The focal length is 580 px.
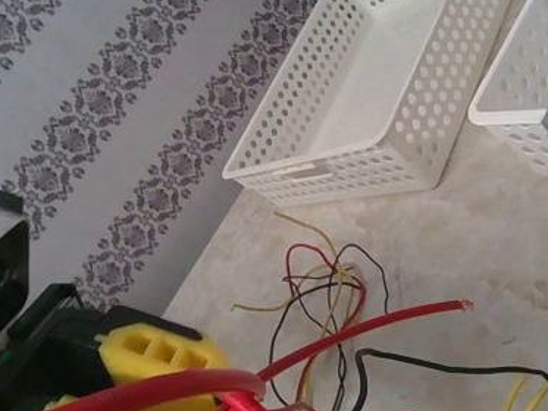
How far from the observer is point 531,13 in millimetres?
402

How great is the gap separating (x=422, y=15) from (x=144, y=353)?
1.957 ft

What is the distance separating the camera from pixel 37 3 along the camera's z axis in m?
0.729

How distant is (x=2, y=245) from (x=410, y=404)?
290mm

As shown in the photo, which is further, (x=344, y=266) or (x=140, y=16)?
(x=140, y=16)

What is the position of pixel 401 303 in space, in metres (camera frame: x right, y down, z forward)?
(0.100, 0.077, 0.443)

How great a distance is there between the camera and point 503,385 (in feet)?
1.100

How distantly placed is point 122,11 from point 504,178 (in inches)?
21.62

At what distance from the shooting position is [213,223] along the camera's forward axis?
0.854 metres

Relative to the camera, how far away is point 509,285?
1.235 feet

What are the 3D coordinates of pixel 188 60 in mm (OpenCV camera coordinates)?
(-115, -196, 824)

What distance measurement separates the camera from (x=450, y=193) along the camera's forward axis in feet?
1.565

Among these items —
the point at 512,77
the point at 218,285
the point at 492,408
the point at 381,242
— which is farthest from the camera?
the point at 218,285

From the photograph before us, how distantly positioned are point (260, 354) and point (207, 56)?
46.2 centimetres

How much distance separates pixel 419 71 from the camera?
0.477m

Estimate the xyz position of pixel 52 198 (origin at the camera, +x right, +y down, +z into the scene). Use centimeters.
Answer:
(-27.5, -0.7, 74.8)

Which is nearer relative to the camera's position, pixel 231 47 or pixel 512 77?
pixel 512 77

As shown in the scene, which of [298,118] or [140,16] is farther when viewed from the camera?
[140,16]

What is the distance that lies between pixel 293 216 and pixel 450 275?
25.6 cm

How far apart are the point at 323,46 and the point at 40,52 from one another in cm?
34.3

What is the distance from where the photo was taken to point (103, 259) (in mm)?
783

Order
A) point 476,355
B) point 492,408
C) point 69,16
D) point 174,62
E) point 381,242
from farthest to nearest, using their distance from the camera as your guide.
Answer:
1. point 174,62
2. point 69,16
3. point 381,242
4. point 476,355
5. point 492,408

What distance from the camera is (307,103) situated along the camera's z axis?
722 mm
